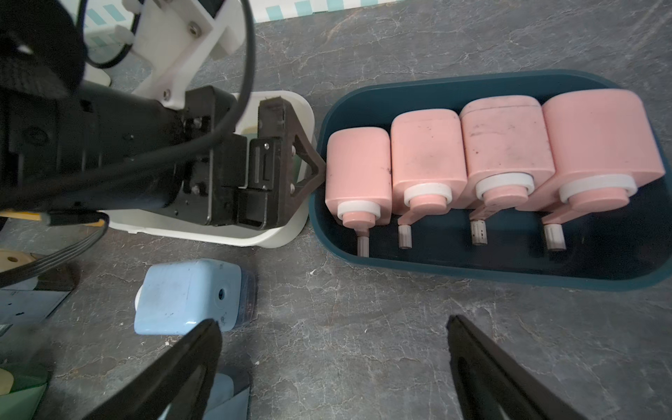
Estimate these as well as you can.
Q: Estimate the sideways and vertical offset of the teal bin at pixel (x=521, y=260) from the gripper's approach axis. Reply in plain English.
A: Move the gripper 16.9 cm right and 4.8 cm down.
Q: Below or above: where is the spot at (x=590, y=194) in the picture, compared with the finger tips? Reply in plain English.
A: The spot at (x=590, y=194) appears above the finger tips in the picture.
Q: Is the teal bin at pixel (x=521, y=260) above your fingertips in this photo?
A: Yes.
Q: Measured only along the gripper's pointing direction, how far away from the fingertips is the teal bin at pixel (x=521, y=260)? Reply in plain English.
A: Roughly 10.6 cm.
